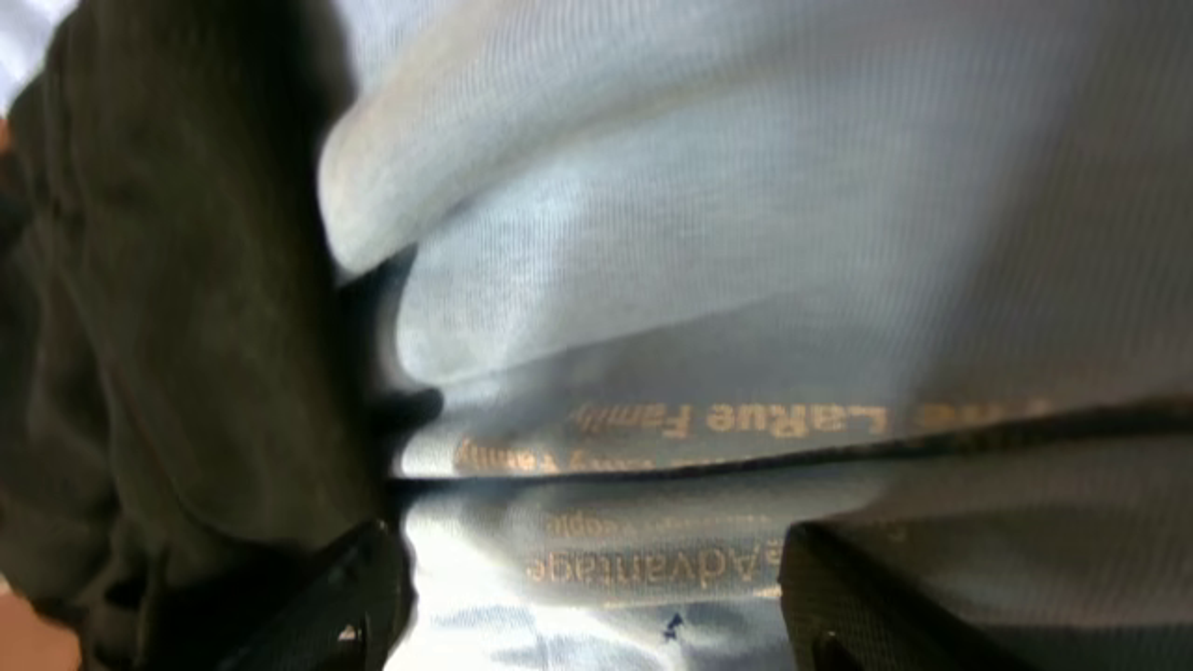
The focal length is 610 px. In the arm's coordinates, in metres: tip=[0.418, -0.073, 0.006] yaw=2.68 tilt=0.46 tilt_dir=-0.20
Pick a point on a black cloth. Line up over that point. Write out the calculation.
Black cloth: at (189, 468)
Where the gripper would land: (612, 516)
Offset right in the image ≈ -0.081 m
Offset up in the image ≈ -0.006 m, ignoring height (the point only appears above the landing spot because of the viewpoint)
Image right, in the arm's axes = (cos(yaw), sin(yaw)) = (cos(2.68), sin(2.68)) = (-0.895, 0.445)
Image up, in the arm's axes = (-sin(yaw), cos(yaw)) = (-0.445, -0.895)
Move = offset right × image right + offset up × image up = -0.081 × (-0.895, 0.445) + (-0.006) × (-0.445, -0.895) = (0.075, -0.031) m
Target = tip + move = (0.418, -0.073) + (0.075, -0.031) = (0.493, -0.104) m
Length of the move = √(0.075² + (-0.031)²) = 0.081 m
Lined up already (within 0.02 m)? 0.081 ≥ 0.02, so no
